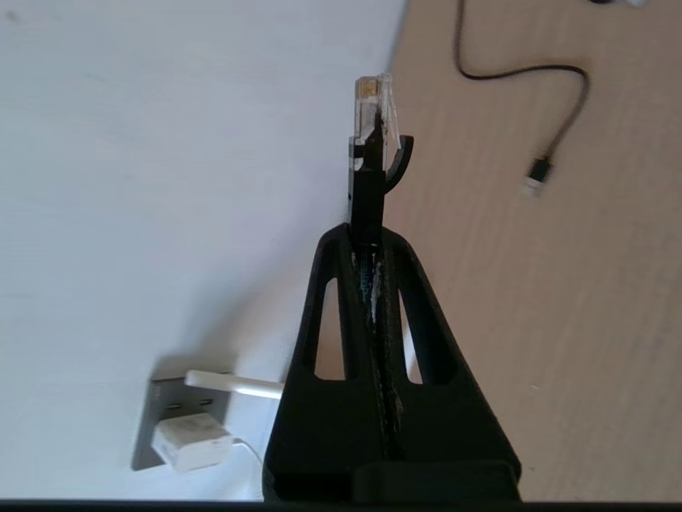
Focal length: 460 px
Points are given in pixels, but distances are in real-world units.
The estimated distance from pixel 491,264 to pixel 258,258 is 21.5 centimeters.
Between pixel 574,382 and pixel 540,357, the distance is 2.9 centimeters.
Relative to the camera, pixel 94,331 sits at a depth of 35.4 centimeters.
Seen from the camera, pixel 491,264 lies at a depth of 40.3 centimeters.
